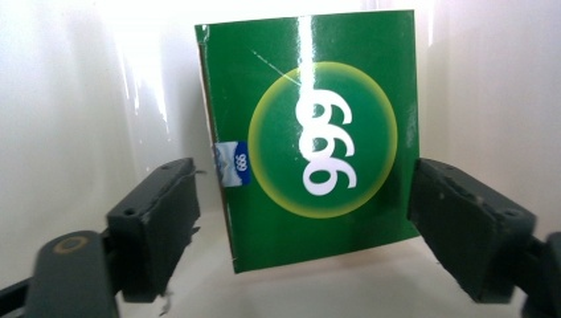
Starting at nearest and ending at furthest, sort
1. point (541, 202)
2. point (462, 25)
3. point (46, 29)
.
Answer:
point (46, 29), point (462, 25), point (541, 202)

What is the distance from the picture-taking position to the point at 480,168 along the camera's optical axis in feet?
0.674

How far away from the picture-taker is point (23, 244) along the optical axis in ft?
0.537

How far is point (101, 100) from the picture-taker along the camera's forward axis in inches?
6.25

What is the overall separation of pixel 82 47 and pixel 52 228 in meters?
0.104

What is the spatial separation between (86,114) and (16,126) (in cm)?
3.6

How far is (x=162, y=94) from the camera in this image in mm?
164

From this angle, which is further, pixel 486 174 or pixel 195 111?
pixel 486 174

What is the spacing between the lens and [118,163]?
0.541ft

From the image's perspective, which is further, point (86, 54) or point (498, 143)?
point (498, 143)

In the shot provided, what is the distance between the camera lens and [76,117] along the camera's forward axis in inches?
6.22

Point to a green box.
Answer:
[311, 139]

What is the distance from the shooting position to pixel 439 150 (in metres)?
0.198

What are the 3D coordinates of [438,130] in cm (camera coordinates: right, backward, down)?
(10.8, -19.5, -1.9)

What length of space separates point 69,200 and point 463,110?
0.256m

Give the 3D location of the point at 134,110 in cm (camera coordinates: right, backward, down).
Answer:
(-8.3, -16.2, -2.7)

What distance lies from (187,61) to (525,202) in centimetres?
26.0

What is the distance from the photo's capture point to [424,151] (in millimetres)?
196
